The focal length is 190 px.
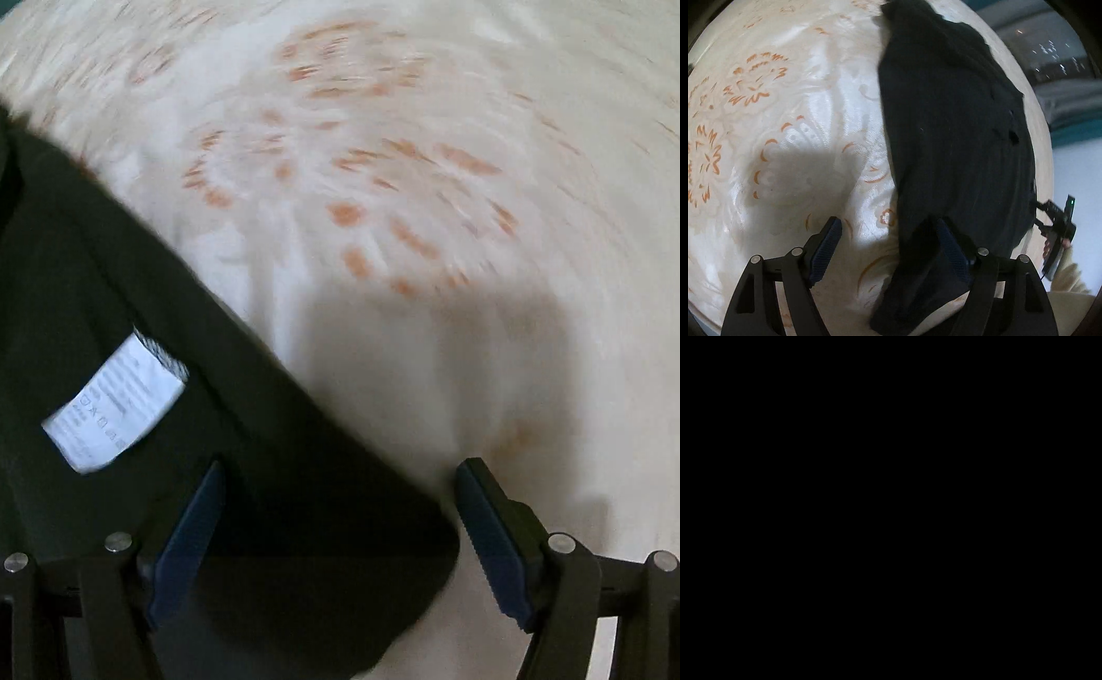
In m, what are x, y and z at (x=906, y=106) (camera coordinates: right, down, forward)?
(0.007, -0.057, 0.133)

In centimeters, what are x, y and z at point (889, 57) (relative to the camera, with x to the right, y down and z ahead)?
(-0.7, -10.9, 13.4)

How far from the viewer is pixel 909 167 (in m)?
0.13

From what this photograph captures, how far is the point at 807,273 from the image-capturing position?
61mm

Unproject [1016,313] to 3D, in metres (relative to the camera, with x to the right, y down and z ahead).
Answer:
(0.041, 0.046, 0.039)

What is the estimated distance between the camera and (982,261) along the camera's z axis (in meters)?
0.07

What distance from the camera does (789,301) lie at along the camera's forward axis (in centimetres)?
4.4

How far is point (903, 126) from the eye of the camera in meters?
0.13

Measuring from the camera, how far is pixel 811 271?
0.06 m

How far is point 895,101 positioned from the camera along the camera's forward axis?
13.2 cm

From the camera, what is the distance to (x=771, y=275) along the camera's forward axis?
57mm

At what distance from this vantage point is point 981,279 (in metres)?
0.06

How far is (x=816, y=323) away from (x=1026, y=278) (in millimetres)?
82
